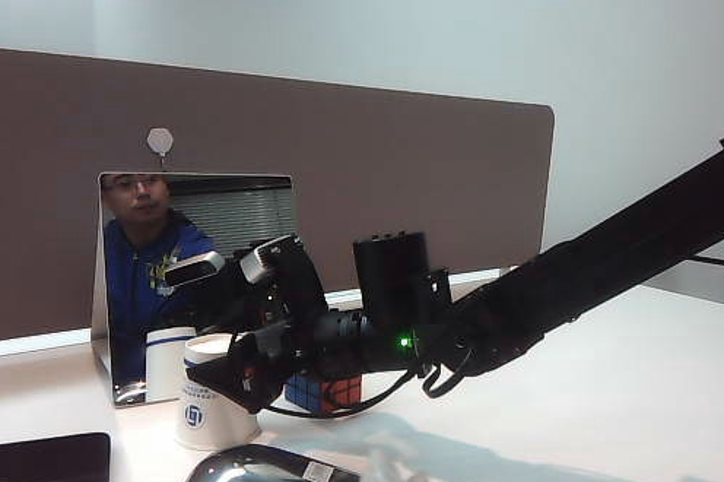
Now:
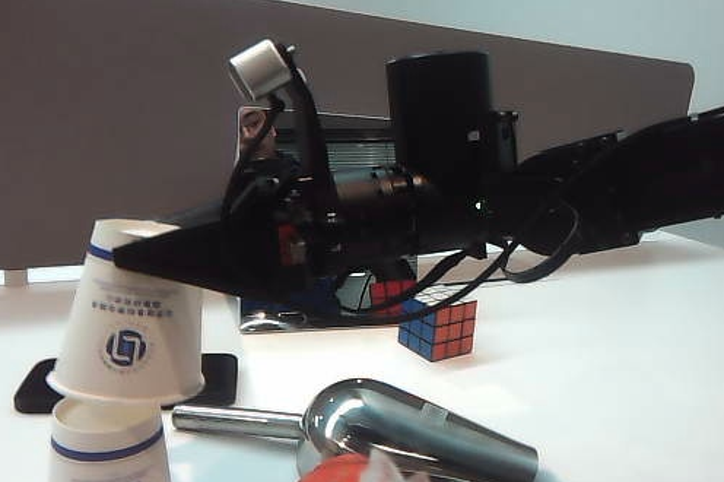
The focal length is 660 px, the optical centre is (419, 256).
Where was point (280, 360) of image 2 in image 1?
[157, 432]
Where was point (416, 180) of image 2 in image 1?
moved
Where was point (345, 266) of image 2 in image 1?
moved
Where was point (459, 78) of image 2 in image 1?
moved
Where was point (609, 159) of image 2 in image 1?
moved
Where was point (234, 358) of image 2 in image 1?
[106, 437]
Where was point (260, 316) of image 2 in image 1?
[137, 386]
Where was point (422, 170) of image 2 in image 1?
moved
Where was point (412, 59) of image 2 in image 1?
moved
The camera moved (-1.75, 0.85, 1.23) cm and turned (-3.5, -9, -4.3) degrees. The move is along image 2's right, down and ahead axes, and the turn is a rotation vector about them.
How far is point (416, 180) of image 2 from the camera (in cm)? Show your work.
Same point in image 1: it moved, so can't triangulate
Estimated depth ~ 36.7 cm
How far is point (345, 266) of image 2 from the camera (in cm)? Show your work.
Same point in image 1: it moved, so can't triangulate
Estimated depth ~ 35.7 cm
